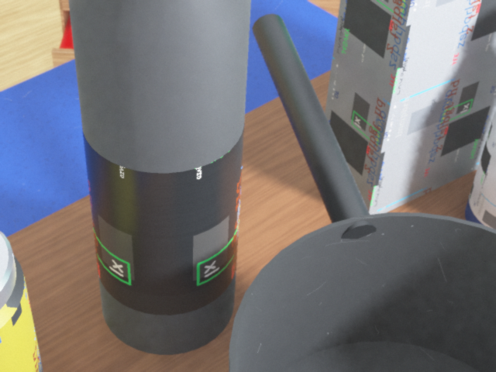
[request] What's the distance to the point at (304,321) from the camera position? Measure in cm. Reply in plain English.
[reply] That's 51.7 cm.
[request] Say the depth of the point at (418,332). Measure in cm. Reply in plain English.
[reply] Around 54.7 cm.
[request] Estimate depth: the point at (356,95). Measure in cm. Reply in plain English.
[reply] Looks like 59.4 cm.
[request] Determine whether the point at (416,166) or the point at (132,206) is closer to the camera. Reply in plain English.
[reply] It looks like the point at (132,206) is nearer.
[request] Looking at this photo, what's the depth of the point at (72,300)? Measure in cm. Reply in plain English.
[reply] Somewhere near 57.4 cm.
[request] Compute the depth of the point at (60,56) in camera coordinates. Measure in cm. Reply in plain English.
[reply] 149.4 cm.
